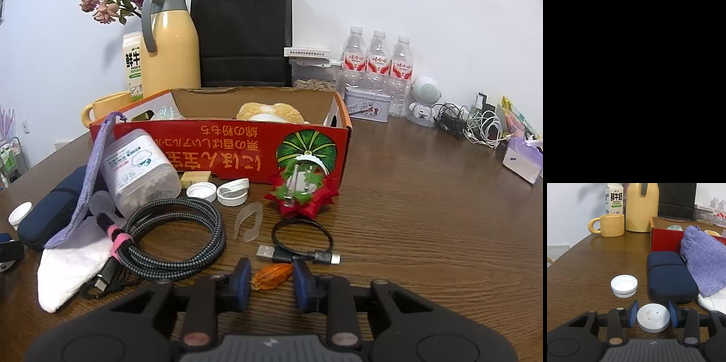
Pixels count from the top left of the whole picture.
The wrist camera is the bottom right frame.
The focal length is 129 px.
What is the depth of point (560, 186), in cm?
56.3
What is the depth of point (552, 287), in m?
0.185
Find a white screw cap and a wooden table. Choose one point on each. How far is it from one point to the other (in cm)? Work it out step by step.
White screw cap: at (624, 286), depth ≈ 18.6 cm
Wooden table: at (585, 277), depth ≈ 22.2 cm
Gap across the image ≈ 8.7 cm
Depth gap = 22.2 - 18.6 = 3.6 cm
Distance = √(gap across the image² + depth gap²) = √(8.7² + 3.6²) = 9.4 cm
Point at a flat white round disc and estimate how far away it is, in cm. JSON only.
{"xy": [653, 318], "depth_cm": 14.0}
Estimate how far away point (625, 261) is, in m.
0.288
